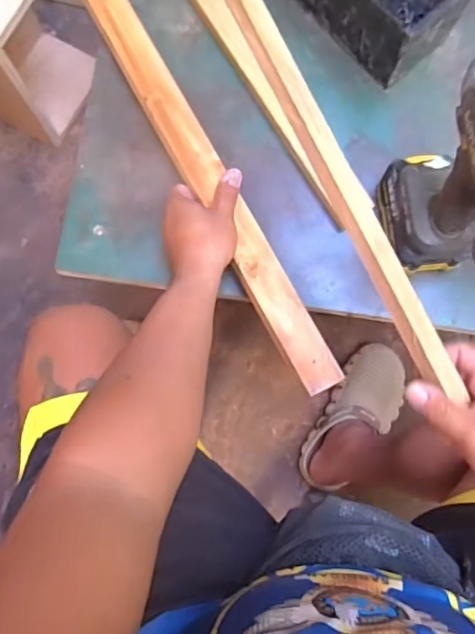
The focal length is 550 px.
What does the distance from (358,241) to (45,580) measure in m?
0.306

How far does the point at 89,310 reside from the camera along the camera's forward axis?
0.572 m

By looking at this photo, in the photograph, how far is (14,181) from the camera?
1.099m

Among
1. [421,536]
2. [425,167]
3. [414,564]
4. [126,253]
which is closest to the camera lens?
[414,564]

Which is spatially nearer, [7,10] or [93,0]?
[93,0]

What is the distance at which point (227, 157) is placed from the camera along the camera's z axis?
2.041 feet

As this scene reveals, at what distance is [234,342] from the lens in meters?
1.025

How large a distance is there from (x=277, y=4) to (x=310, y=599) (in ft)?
2.043

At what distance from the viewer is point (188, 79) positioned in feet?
2.116

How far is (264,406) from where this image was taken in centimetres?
102.2

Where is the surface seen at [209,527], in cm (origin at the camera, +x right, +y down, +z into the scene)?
(-2.5, 18.6, 48.2)

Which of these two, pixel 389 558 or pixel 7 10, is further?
pixel 7 10

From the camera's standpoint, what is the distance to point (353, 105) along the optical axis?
2.096ft

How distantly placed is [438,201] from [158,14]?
392 millimetres

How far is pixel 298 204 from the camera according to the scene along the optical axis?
2.010ft

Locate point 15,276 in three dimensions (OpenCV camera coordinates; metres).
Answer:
(-0.416, -0.073, 1.070)

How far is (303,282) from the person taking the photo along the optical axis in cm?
61.4

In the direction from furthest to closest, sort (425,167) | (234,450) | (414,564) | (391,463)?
(234,450)
(391,463)
(425,167)
(414,564)

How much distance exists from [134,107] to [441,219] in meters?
0.358

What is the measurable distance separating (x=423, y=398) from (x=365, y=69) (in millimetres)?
424

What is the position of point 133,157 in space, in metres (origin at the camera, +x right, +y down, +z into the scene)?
(-0.114, -0.176, 0.632)

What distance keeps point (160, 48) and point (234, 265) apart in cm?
28.3
